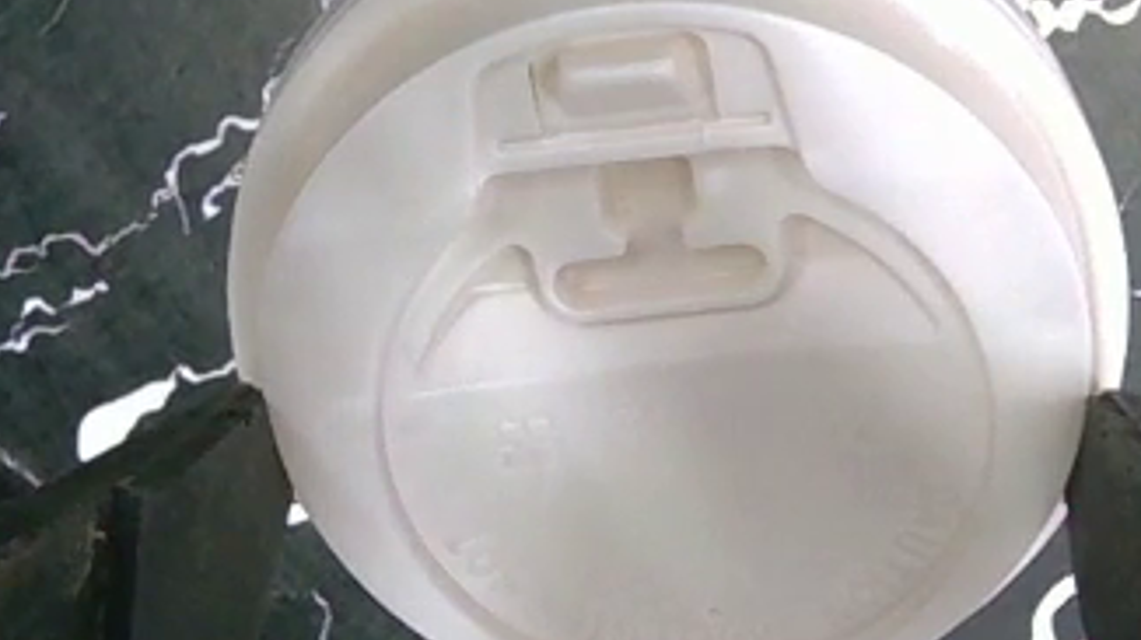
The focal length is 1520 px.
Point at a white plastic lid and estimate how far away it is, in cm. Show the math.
Position in the image: (677, 257)
Edge pixels: (288, 468), (1074, 100)
Size in the image = √((1074 − 288)² + (468 − 100)²) = 868 px
Physical size ≈ 8.0 cm
Depth = focal length × physical size ÷ size in the image = 1520 × 8.0 ÷ 868 = 14.0 cm
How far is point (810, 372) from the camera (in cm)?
13.8
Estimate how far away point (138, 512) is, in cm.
11.1
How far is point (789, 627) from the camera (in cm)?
15.0
